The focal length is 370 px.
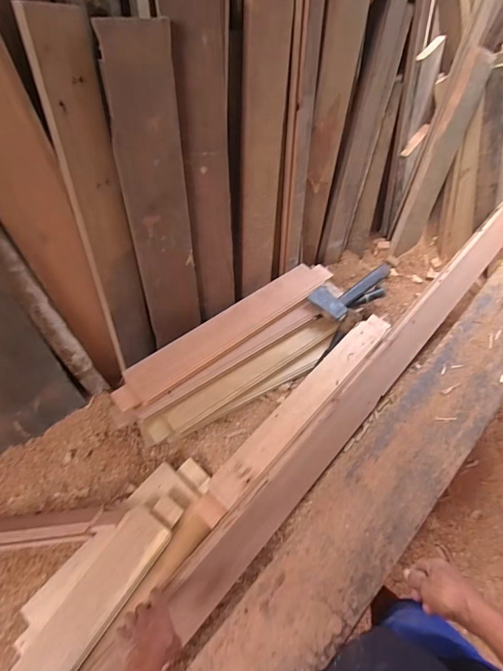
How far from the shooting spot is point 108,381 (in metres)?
0.956

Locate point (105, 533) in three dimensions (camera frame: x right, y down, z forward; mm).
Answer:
(-320, 433, 803)

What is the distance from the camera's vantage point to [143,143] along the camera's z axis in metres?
0.700

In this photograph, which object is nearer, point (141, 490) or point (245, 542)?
point (245, 542)

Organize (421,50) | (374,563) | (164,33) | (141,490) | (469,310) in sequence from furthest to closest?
(421,50) → (469,310) → (141,490) → (374,563) → (164,33)

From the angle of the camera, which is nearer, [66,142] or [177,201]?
[66,142]

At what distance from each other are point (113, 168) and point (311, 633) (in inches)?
37.34

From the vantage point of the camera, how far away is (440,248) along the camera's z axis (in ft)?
4.927

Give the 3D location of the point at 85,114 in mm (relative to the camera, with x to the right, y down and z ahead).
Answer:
(-295, -392, 651)

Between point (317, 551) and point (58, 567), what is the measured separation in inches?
22.89

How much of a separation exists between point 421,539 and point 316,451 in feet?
2.227

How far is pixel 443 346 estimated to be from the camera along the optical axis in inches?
35.78

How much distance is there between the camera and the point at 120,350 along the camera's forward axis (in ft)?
3.004

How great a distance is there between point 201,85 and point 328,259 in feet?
2.403

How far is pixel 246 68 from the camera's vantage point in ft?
2.575

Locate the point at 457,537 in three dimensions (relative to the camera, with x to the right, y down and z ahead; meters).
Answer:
(0.686, 0.672, 1.219)

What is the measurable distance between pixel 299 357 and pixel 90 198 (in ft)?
2.116

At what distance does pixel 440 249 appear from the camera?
4.925 ft

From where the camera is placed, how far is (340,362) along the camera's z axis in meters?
0.999

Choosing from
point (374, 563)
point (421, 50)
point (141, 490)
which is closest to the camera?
point (374, 563)

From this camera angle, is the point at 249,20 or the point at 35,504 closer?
the point at 249,20

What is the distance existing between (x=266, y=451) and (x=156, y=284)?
1.588 feet

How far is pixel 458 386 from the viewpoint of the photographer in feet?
2.798
